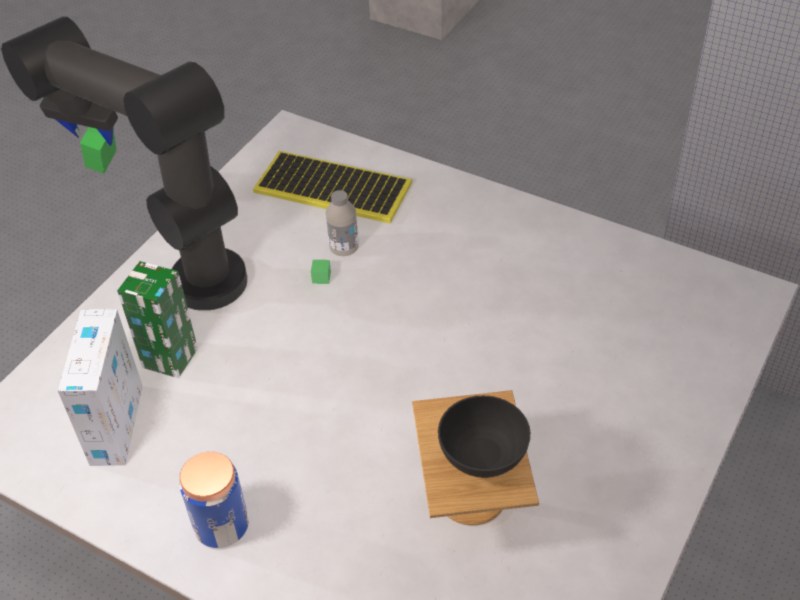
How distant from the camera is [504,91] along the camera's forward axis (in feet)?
12.252

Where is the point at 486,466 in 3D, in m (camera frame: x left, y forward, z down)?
(-0.127, 1.570, 0.245)

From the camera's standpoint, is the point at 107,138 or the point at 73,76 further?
the point at 107,138

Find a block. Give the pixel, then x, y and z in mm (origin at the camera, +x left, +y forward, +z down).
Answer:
(320, 271), at (148, 1992, -53)

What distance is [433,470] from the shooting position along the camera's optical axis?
5.162 ft

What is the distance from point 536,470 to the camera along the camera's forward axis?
1.716 m

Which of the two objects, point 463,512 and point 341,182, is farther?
point 341,182

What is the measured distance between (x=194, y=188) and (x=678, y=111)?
7.507ft

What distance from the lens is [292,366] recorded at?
6.167 ft

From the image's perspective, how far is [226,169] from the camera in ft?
7.392

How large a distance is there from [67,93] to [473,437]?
3.137 feet

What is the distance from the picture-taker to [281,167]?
7.302 feet

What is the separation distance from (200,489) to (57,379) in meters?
0.478

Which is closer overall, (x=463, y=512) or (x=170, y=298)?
(x=463, y=512)

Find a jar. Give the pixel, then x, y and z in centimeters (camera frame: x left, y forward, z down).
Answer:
[214, 499], at (26.8, 154.2, 28.8)

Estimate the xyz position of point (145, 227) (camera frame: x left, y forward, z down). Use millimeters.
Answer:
(790, 3313, -225)

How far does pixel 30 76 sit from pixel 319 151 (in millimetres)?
658

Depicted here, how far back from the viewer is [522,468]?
1571 mm

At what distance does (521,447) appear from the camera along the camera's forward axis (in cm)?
156.4
